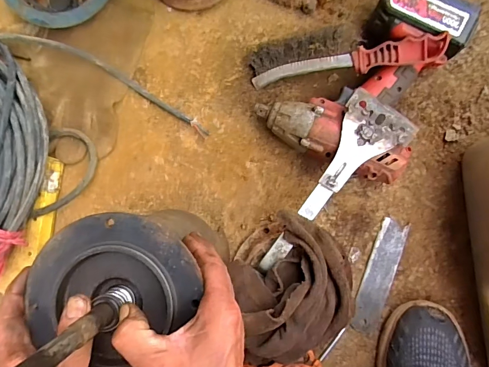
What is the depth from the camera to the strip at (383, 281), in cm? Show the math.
Opposite edges: (397, 222), (360, 331)
Physical span parallel to the image plane ≈ 15.1 cm
Span in the image = sqrt((397 - 360)^2 + (331 - 222)^2) = 115 px
Focal length ≈ 360 px
Distance from the camera = focal length * physical span / span in the image = 360 * 15.1 / 115 = 47.3 cm
